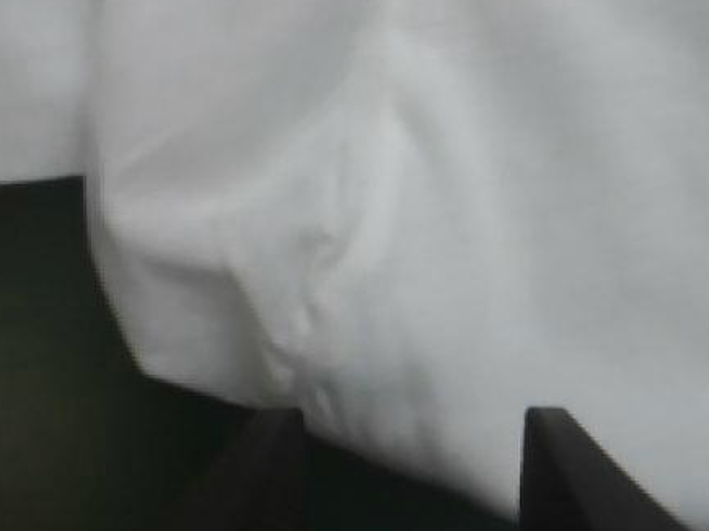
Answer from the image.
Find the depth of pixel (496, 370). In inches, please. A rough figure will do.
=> 6
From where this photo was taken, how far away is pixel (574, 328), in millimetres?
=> 154
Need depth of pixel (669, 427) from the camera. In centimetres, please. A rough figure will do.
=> 15
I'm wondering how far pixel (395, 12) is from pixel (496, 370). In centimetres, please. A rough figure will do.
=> 7
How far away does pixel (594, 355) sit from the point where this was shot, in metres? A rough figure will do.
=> 0.15
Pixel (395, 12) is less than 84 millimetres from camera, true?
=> no
